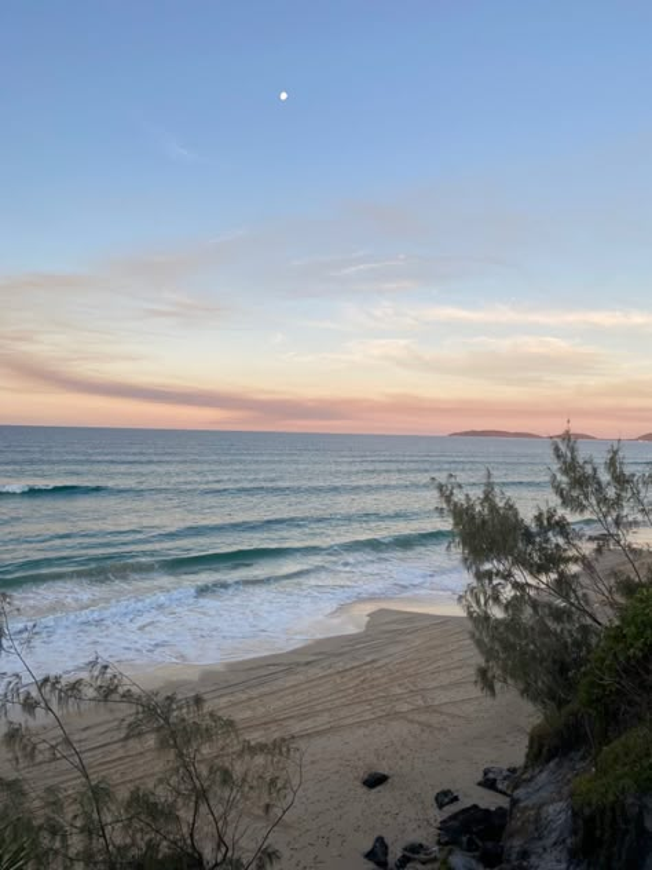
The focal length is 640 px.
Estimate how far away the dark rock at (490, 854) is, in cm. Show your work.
Opposite edges: (490, 842), (490, 869)
True size ≈ 29.8 cm
Size in the image = 869 − 842 = 27 px
Depth = focal length × true size / size in the image = 640 × 29.8 / 27 = 706.4 cm
